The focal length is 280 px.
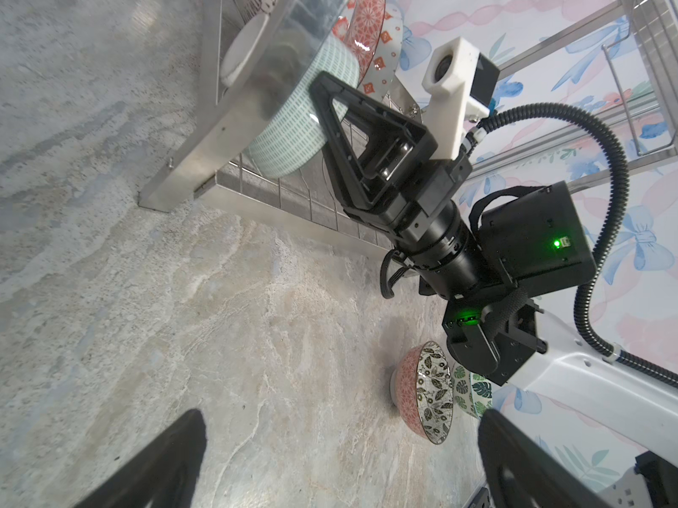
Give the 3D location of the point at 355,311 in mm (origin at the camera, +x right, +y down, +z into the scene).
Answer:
(21, 70, 366)

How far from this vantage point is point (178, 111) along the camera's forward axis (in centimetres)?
24.0

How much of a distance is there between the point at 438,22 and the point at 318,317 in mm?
506

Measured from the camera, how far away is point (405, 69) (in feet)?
1.85

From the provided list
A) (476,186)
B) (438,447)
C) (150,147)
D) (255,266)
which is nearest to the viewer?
(150,147)

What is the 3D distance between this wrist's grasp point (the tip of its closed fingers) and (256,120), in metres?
0.13

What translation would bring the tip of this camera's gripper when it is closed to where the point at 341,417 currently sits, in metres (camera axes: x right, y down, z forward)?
(0.002, 0.115, 0.215)

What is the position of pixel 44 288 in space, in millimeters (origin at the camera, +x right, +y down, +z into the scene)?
(-162, 18, 160)

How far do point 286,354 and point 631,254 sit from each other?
0.81 metres

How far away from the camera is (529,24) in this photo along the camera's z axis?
0.50 metres

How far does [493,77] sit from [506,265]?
0.13m

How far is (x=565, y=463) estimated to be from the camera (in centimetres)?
64.2

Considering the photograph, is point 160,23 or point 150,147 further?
point 160,23

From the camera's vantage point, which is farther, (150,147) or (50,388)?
(150,147)

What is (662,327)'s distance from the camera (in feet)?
1.91

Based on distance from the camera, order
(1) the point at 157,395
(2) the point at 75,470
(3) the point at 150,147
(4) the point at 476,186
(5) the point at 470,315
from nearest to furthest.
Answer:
(2) the point at 75,470 < (1) the point at 157,395 < (3) the point at 150,147 < (5) the point at 470,315 < (4) the point at 476,186

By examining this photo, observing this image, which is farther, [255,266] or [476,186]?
[476,186]

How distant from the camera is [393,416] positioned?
38.1 centimetres

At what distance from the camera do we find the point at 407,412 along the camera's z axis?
0.34m

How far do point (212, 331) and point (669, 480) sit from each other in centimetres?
43.4

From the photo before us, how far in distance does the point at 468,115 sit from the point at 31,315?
29.7 centimetres

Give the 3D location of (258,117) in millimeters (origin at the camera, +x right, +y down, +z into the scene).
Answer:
(-37, -59, 135)

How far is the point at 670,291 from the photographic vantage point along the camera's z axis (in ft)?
1.92

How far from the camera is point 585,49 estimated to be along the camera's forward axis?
549mm

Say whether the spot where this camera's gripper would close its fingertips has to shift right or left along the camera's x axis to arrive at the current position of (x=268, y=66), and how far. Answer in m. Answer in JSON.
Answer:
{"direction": "left", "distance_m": 0.030}

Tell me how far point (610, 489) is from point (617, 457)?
0.43 meters

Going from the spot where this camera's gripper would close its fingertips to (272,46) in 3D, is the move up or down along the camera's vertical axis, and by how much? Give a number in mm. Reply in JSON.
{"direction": "up", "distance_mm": 128}
